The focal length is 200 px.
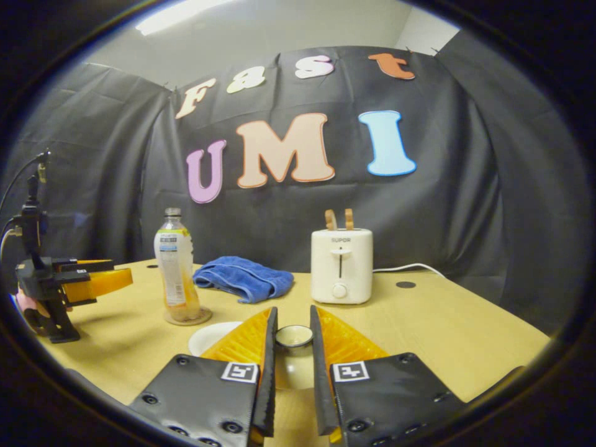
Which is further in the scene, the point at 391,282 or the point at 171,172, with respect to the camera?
the point at 171,172

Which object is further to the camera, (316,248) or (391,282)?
(391,282)

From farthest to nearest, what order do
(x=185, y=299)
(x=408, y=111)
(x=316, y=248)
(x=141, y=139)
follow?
(x=141, y=139) → (x=408, y=111) → (x=316, y=248) → (x=185, y=299)

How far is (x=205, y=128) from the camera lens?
85.6 cm

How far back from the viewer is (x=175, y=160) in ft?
3.019

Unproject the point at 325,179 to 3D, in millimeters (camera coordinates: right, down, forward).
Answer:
(101, -185, 714)

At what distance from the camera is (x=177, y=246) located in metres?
0.257

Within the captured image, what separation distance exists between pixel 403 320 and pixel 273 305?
10.70 inches

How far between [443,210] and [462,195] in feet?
0.362

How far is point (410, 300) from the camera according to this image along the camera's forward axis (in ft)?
1.208

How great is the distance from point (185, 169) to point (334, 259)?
95.2 cm

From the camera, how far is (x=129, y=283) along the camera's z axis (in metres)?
0.205

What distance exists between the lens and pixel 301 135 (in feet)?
2.332

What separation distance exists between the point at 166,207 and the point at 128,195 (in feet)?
0.865

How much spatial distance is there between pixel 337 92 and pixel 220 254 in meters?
0.978

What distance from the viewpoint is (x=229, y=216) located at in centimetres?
83.2

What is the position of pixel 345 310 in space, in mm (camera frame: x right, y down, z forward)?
(97, 200, 357)

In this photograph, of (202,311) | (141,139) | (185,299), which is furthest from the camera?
(141,139)

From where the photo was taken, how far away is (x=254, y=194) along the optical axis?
2.590 feet

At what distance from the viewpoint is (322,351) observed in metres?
0.081

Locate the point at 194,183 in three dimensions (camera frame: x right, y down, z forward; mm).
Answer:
(-528, -234, 892)

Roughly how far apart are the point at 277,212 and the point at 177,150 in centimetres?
76.4

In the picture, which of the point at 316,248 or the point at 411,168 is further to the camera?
the point at 411,168
